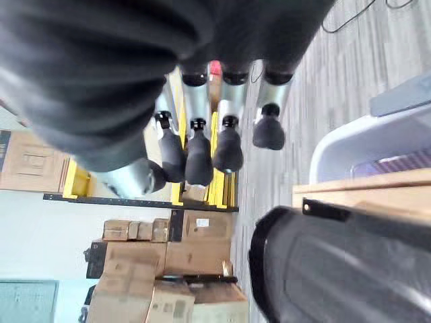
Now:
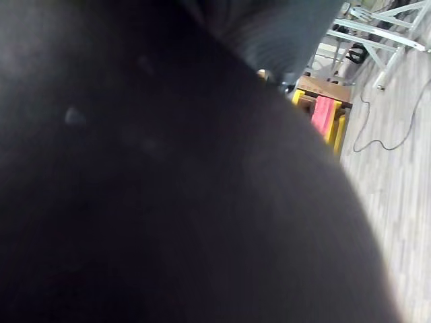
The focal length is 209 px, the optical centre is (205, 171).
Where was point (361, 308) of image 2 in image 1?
out of view
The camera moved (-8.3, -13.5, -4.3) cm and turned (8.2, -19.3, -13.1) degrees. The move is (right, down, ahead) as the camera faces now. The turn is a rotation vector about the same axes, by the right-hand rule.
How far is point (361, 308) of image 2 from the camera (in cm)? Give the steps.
In image 1: out of view, so can't triangulate
Depth ≈ 5.9 cm
